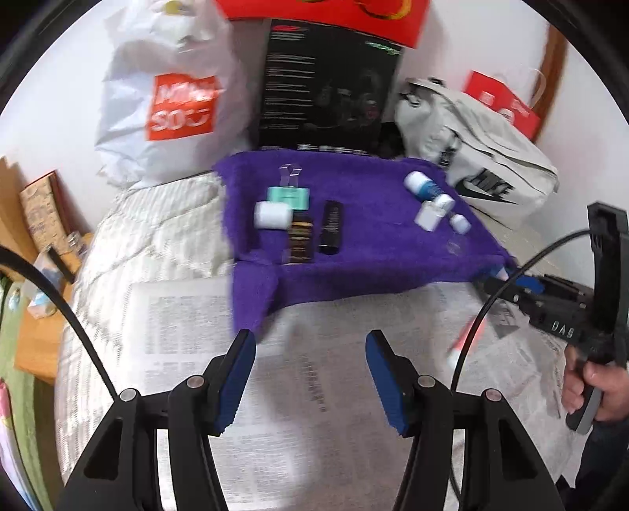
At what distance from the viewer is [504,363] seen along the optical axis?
186 mm

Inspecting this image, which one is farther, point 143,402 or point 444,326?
point 444,326

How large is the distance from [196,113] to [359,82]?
0.242 metres

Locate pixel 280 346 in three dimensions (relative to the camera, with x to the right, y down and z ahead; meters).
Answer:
(-0.022, 0.055, 0.178)

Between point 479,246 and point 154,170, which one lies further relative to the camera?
point 479,246

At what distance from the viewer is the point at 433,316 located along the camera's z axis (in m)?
0.214

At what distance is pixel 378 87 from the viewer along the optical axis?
0.937 feet

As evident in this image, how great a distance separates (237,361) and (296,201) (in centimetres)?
21.2

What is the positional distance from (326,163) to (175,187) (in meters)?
0.216

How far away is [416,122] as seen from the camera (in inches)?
13.55

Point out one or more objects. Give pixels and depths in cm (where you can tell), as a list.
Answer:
- black box (326, 87): 27.8 cm
- wooden stand (41, 344)
- grey bag (480, 157): 30.5 cm
- white shopping bag (173, 98): 18.5 cm

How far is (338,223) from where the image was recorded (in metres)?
0.251

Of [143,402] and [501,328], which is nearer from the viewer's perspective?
[143,402]

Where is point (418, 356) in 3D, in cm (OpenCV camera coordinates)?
(9.3, 7.2, 18.6)

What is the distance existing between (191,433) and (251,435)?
105mm

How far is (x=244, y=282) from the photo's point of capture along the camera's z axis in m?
0.166

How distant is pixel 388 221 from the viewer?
0.940 ft

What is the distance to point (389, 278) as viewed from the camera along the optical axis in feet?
0.671
